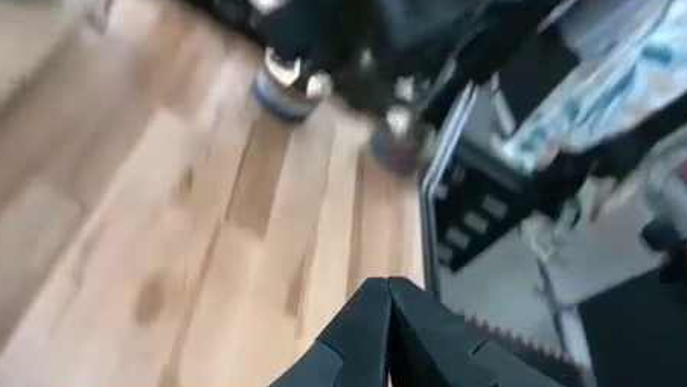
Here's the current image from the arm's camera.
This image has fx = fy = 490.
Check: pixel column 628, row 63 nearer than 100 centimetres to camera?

No

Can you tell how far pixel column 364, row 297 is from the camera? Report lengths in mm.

Close to 91 millimetres.

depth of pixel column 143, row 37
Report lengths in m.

I'd estimate 0.533 metres.

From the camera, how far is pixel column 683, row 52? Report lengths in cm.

It's about 265.1 centimetres away.

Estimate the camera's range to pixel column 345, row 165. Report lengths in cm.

I'd estimate 58.8 centimetres.

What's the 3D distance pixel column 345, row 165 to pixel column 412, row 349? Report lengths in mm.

About 514 millimetres, straight-line.

